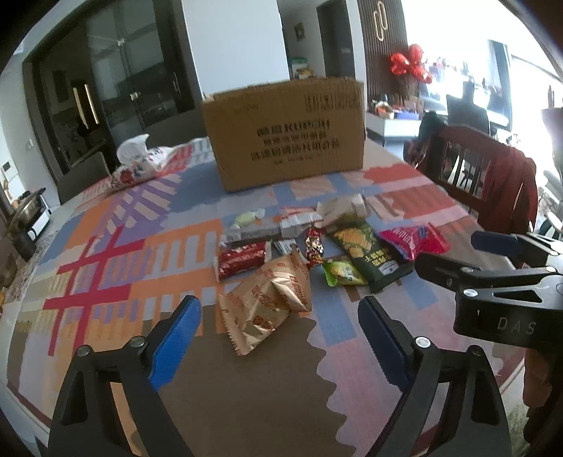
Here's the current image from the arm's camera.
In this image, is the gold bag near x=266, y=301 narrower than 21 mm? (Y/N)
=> N
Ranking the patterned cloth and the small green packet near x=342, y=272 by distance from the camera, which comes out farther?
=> the patterned cloth
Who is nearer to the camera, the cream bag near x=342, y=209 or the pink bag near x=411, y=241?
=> the pink bag
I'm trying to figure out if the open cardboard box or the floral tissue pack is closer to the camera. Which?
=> the open cardboard box
